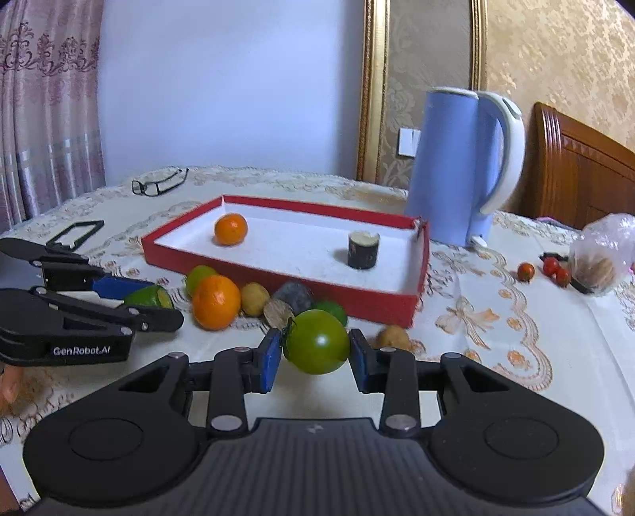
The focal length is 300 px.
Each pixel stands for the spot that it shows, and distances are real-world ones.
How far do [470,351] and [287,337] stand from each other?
0.173 m

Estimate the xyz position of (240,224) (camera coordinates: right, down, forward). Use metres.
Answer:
(-0.093, -0.052, 0.365)

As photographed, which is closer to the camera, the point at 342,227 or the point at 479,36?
the point at 342,227

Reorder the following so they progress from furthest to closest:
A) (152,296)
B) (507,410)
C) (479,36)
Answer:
(479,36) > (152,296) > (507,410)

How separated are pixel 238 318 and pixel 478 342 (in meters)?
0.214

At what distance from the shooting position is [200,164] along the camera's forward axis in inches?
43.27

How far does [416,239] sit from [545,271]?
20.8 cm

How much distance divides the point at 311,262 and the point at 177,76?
1.117 metres

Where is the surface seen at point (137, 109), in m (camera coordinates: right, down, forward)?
(-0.785, -0.690, 1.013)

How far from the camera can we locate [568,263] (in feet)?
1.119

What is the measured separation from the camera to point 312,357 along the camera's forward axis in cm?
12.5

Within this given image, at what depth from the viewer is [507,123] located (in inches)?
10.86

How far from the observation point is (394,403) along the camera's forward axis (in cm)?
6.4

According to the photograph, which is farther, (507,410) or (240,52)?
(240,52)

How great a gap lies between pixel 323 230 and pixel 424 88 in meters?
0.705

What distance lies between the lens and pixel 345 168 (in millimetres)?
1024

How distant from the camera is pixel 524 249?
16.25 inches

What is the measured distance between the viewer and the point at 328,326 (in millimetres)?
130

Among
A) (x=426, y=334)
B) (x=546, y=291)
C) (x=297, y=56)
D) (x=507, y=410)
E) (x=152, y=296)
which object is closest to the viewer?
(x=507, y=410)

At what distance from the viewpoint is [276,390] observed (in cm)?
18.8

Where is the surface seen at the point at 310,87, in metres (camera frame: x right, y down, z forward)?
(-0.014, -0.619, 0.908)

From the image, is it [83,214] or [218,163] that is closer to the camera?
[83,214]

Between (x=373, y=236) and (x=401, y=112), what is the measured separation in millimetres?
701
